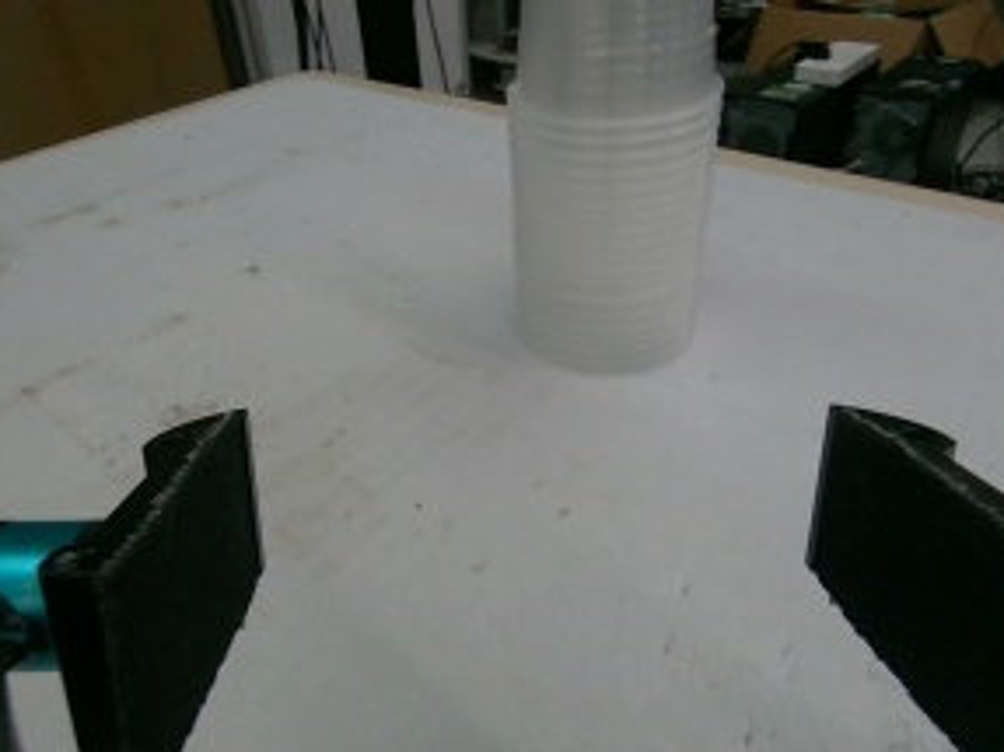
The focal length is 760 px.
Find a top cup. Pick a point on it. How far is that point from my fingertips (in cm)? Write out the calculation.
Where the fingertips would meet: pixel (513, 477), depth ≈ 11.2 cm
Top cup: pixel (617, 54), depth ≈ 21.6 cm
Ahead = object depth − fingertip depth = 21.6 − 11.2 = 10.4 cm
Right of the fingertips ≈ 3.8 cm
Down from the fingertips ≈ -11.3 cm
Total distance = √(ahead² + right² + down²) = √(10.4² + 3.8² + (-11.3)²) = 15.8 cm
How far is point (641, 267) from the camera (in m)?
0.254
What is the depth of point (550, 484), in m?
0.238
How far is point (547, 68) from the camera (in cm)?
23.1
